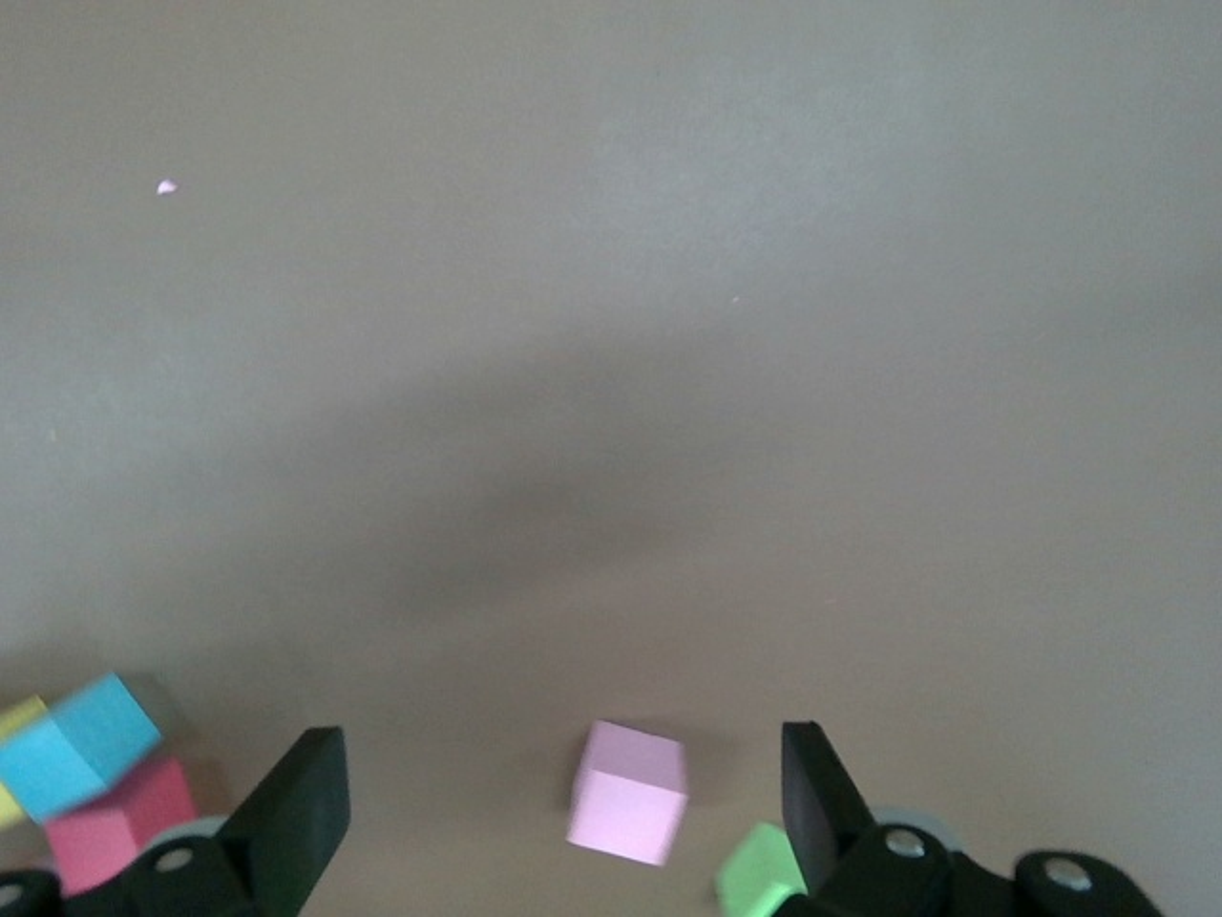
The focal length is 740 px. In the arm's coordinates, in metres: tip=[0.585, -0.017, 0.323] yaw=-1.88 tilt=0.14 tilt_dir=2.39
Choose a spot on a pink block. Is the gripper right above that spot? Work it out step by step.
Pink block: pixel (631, 788)
Spot straight below the gripper: (624, 432)
Error right in the image ≈ 0.006 m
Error up in the image ≈ -0.225 m
Image right, in the arm's axes = (cos(yaw), sin(yaw)) = (cos(-1.88), sin(-1.88)) = (-0.304, -0.953)
Image up, in the arm's axes = (-sin(yaw), cos(yaw)) = (0.953, -0.304)
Move = error right × image right + error up × image up = 0.006 × (-0.304, -0.953) + (-0.225) × (0.953, -0.304) = (-0.216, 0.063) m
Goal = tip + move = (0.585, -0.017) + (-0.216, 0.063) = (0.369, 0.046) m
Length of the move = √((-0.216)² + 0.063²) = 0.225 m
Lined up (within 0.02 m)? 0.225 ≥ 0.02, so no
